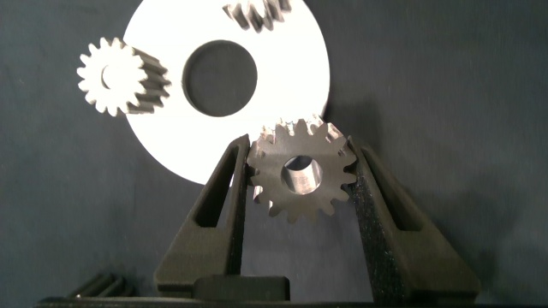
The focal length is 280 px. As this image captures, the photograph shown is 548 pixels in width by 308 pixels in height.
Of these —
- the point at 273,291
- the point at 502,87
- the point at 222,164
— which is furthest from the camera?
the point at 502,87

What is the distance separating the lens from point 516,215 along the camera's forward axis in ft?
0.572

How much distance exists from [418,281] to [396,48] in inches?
5.96

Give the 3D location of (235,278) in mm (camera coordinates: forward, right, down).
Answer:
(62, -9, 28)

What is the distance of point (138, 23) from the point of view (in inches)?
7.08

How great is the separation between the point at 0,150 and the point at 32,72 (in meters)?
0.067

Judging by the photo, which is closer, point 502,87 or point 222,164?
point 222,164

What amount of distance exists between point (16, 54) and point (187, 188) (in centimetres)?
16.1

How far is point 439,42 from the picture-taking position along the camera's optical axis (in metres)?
0.170

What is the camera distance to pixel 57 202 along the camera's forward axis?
21.1cm

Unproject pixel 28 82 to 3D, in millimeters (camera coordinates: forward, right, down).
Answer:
(204, -182, -53)

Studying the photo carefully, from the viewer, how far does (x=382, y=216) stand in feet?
0.269

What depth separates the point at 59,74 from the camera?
20.1cm

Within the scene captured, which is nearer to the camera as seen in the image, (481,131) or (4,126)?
(481,131)

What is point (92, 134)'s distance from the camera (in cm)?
20.2

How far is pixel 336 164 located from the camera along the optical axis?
0.104m

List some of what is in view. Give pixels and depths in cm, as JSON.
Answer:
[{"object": "plate", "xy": [154, 128], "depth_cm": 18.4}, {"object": "smaller gear", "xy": [299, 171], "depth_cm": 12.2}]

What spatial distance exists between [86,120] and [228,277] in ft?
0.641
